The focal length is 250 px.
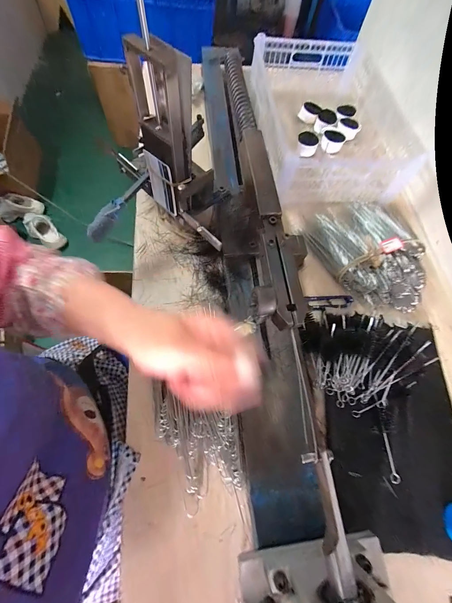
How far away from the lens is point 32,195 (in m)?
1.213

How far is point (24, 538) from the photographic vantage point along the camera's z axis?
0.173 meters

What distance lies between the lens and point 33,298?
0.246 meters

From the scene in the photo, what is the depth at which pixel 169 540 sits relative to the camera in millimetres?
315

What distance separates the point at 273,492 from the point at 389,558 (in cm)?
17.3

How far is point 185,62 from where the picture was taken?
0.245 m

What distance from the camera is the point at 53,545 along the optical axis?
18.9cm

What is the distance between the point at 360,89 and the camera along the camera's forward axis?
61.5cm

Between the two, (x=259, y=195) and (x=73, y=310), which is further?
(x=259, y=195)

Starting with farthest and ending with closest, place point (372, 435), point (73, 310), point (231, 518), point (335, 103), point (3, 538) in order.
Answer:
point (335, 103) > point (372, 435) > point (231, 518) > point (73, 310) > point (3, 538)

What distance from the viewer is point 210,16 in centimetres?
100.6

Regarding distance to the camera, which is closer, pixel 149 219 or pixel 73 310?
pixel 73 310

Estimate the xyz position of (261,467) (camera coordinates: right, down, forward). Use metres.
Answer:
(0.045, 0.210, 0.321)

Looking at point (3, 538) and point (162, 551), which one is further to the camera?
point (162, 551)

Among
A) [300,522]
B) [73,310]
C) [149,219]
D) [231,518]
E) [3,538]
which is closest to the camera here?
[3,538]

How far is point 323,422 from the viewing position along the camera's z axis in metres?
0.372

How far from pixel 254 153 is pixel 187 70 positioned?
0.132 meters

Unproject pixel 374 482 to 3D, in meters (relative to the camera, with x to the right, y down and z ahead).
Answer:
(0.201, 0.244, 0.341)

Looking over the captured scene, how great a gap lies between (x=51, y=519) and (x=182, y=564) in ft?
0.697

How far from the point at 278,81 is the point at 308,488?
0.854 metres

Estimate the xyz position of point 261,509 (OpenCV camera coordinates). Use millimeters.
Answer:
(42, 247, 301)

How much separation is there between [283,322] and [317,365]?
0.172m

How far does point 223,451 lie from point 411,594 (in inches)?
10.93
